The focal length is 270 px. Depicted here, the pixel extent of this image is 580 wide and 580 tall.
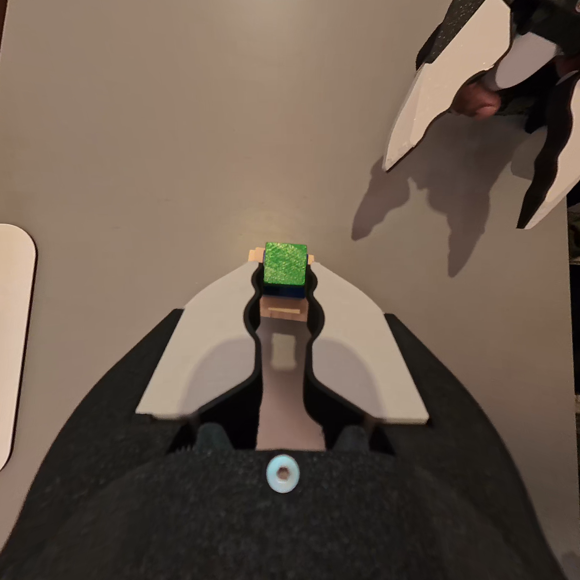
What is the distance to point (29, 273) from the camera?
246 mm

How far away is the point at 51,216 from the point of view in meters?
0.254

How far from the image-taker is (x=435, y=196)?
27.8cm

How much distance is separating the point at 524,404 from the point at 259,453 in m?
0.326

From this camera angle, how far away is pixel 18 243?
0.811ft

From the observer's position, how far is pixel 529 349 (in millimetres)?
273

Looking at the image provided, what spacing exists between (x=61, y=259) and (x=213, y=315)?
251mm

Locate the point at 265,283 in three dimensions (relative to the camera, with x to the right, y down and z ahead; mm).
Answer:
(-12, -3, 132)

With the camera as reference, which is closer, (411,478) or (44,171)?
(411,478)

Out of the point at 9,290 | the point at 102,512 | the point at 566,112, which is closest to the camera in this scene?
the point at 102,512

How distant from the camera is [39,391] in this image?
244 mm

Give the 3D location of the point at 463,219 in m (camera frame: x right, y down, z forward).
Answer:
(0.175, -0.073, 0.278)

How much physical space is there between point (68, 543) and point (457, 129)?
1.247 feet

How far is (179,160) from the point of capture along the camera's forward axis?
265mm

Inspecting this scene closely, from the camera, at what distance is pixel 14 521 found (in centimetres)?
23.6

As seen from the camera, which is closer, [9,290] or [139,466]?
[139,466]

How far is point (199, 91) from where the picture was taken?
0.271m

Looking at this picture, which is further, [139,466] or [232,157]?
[232,157]

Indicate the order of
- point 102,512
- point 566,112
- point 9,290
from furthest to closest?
point 9,290 → point 566,112 → point 102,512

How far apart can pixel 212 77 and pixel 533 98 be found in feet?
0.999

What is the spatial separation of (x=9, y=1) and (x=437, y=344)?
21.47 inches

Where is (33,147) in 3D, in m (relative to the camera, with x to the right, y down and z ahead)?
(-0.247, -0.138, 0.257)

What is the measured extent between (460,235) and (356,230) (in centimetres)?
10.5
